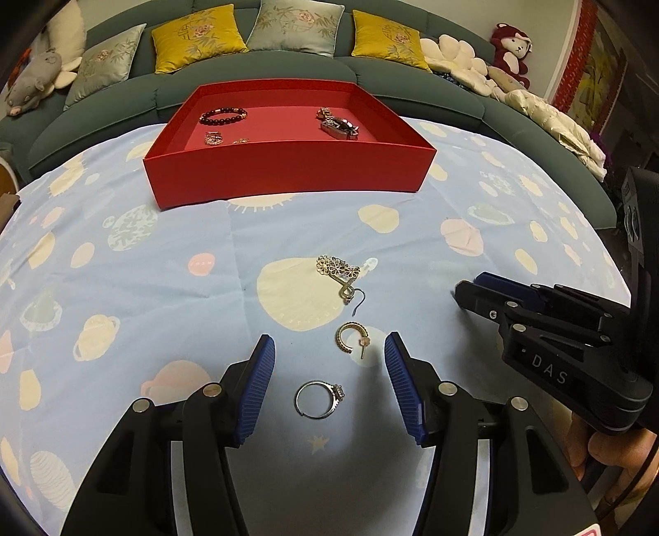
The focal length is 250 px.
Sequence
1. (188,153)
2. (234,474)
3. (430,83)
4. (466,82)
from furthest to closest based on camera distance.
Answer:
(466,82)
(430,83)
(188,153)
(234,474)

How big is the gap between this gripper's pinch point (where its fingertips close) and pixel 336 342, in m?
0.007

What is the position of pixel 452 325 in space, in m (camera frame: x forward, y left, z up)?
(0.152, -0.079, -0.032)

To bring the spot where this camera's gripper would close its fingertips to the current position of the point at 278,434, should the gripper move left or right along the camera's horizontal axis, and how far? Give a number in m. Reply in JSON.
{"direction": "left", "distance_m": 0.025}

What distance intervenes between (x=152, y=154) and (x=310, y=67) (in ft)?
2.712

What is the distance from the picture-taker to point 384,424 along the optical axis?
113 mm

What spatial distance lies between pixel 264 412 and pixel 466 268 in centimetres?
17.6

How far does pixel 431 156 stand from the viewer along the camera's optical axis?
0.648ft

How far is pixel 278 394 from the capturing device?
116 mm

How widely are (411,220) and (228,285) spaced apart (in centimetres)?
15.2

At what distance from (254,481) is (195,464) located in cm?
6.6

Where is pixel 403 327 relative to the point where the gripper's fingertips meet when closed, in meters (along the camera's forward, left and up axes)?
(0.017, -0.043, 0.004)

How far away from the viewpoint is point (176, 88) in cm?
54.5

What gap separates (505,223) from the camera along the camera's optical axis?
0.776ft

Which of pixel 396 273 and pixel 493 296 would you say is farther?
pixel 396 273

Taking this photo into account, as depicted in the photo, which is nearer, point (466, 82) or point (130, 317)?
point (130, 317)

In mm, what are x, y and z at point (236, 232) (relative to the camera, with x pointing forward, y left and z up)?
(171, 67, 32)

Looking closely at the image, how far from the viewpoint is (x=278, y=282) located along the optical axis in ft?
0.504

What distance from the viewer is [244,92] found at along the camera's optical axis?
29.0 centimetres

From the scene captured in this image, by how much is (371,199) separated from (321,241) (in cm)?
7.0

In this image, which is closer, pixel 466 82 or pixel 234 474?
pixel 234 474

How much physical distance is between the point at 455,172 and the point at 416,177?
0.111m

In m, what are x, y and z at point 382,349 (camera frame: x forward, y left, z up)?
(0.138, -0.029, -0.040)

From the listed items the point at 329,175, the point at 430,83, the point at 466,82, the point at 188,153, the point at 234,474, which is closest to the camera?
the point at 234,474

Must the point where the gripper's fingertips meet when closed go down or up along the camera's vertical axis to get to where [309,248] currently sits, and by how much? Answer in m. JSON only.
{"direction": "up", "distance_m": 0.054}

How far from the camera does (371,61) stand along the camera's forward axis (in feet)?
2.679

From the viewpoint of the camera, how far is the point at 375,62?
0.809m
